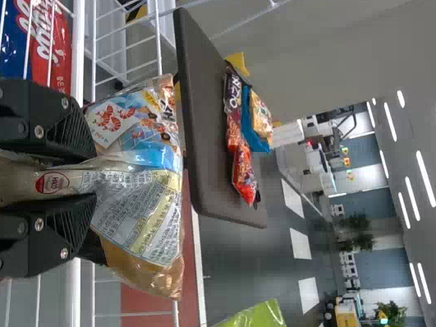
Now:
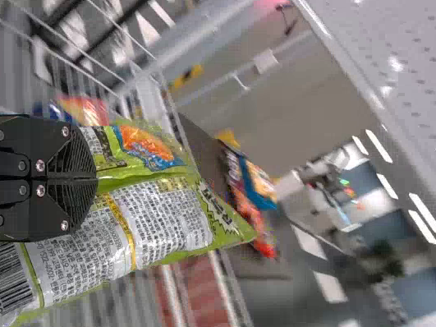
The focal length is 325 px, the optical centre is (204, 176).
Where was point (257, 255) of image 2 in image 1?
[236, 197]
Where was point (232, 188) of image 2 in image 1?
[228, 117]
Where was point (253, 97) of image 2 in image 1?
[279, 17]
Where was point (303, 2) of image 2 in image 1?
out of view
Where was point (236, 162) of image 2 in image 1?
[239, 89]
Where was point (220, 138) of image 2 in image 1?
[229, 60]
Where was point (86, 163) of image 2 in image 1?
moved
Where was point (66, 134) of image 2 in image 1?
moved
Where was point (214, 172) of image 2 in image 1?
[212, 95]
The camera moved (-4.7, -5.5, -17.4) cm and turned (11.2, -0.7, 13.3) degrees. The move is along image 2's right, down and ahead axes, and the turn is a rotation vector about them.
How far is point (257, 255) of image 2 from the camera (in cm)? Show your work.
In image 1: (236, 197)
Lens distortion: small
Without the rotation = (236, 197) rotated by (-11.2, 0.7, -13.3) degrees = (253, 253)
Parallax in x = 253 - 257 = -4 px, too small to triangulate
Estimated depth ≈ 134.7 cm
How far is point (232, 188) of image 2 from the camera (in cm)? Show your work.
In image 1: (228, 117)
Lens distortion: small
Without the rotation = (228, 117) rotated by (-11.2, 0.7, -13.3) degrees = (225, 176)
Parallax in y = 176 - 188 = -12 px
Pixels from centre = 176 - 176 = 0 px
Depth = (focal length × move down - pixels from centre × move ahead) / parallax = (325 × (-5.5) - 0 × (-17.4)) / (-12) = (-1787.5 - 0) / (-12) = -1787.5 / (-12) = 149.0 cm
